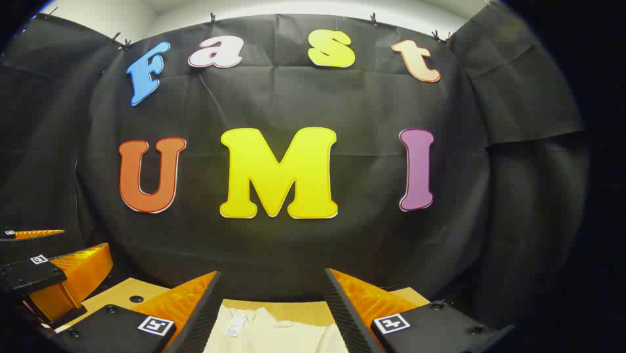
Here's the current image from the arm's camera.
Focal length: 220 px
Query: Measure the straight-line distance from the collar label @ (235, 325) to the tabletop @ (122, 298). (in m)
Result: That's roughly 0.426 metres.
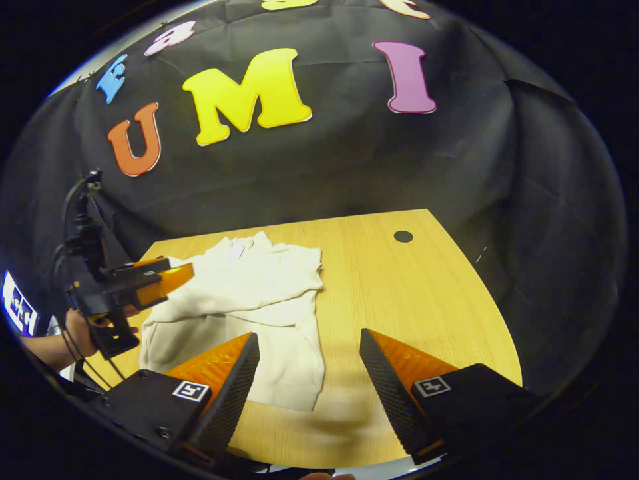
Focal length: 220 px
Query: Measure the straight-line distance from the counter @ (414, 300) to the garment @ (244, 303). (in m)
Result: That's roughly 0.356 metres.
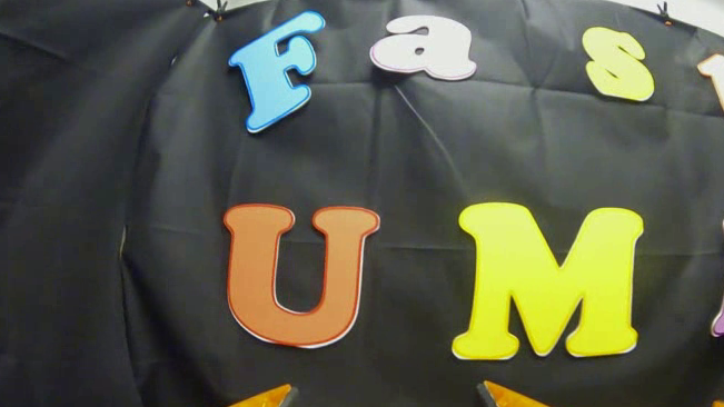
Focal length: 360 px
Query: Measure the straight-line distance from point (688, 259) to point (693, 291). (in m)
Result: That's roughly 0.070 metres.
